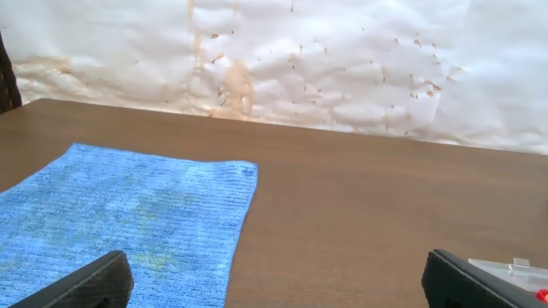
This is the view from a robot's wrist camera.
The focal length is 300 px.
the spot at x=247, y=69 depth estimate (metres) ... 0.59
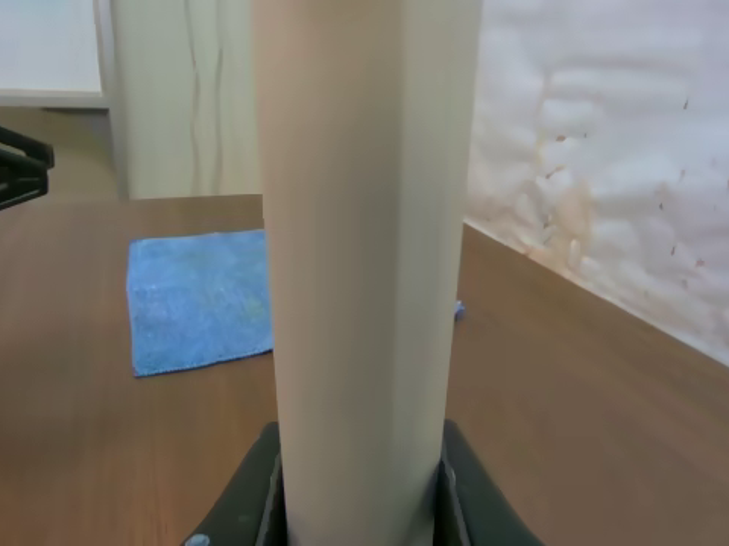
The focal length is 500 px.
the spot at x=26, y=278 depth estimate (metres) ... 0.52
